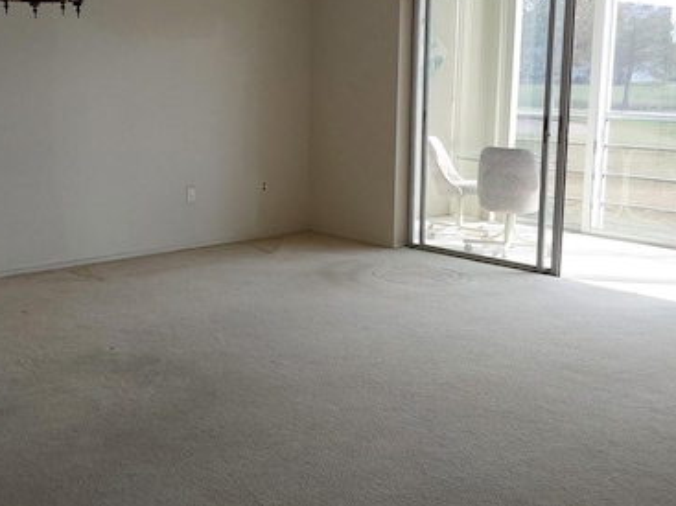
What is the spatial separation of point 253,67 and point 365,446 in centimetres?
427

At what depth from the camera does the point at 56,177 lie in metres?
5.93

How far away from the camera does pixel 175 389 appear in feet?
12.8

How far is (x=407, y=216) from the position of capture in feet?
22.9

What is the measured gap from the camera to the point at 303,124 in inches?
291

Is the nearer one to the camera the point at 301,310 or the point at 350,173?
the point at 301,310

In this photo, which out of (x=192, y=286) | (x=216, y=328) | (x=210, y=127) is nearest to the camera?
(x=216, y=328)

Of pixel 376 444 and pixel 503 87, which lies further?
pixel 503 87

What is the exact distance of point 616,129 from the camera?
7.46 meters

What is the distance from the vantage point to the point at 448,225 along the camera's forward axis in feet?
22.7

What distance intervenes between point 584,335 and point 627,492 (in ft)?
5.87

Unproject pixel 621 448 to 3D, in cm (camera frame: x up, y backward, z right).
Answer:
(-74, -344, 108)

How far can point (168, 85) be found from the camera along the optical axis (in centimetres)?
641

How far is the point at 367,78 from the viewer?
685 cm

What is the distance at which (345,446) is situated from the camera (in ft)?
11.1

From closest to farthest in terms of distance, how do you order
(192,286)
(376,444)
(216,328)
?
(376,444)
(216,328)
(192,286)

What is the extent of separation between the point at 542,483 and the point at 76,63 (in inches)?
169

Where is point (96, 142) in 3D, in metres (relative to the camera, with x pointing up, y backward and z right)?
(0.79, -6.09, -1.73)

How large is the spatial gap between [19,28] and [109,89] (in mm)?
769

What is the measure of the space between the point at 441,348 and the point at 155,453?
1776 millimetres

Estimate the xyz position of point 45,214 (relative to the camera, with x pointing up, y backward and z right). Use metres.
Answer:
(0.27, -5.93, -2.05)

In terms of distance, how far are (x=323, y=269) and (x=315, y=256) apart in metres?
0.43

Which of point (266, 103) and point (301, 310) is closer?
point (301, 310)
